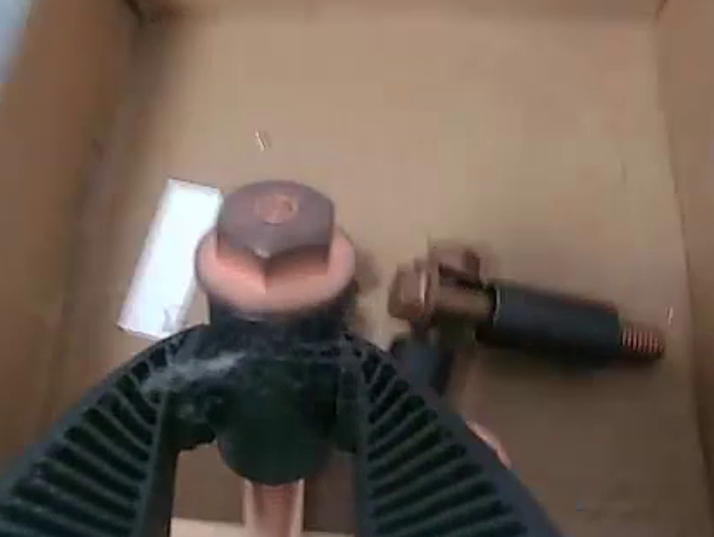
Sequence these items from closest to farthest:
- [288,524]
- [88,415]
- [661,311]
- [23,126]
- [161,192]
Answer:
[88,415] < [288,524] < [23,126] < [661,311] < [161,192]

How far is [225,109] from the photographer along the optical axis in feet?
0.86

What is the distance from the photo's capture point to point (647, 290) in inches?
9.15

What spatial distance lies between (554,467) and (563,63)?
133 mm

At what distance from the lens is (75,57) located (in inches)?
9.14

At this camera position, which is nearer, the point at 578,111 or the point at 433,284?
the point at 433,284

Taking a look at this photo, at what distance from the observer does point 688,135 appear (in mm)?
234

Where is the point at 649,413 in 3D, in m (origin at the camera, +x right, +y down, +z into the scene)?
(0.079, 0.039, 0.220)

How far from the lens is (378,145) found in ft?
0.84

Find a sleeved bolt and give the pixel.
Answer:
(275, 247)

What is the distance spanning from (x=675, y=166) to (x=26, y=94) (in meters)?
0.19

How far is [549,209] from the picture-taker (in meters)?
0.24

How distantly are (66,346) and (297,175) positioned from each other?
8.9 centimetres

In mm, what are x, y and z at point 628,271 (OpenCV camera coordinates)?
(80, 1, 235)

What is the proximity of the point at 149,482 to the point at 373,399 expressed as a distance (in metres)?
0.03

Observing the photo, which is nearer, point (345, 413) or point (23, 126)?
point (345, 413)

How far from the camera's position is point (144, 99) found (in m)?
0.26

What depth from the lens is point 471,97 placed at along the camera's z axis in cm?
26.1
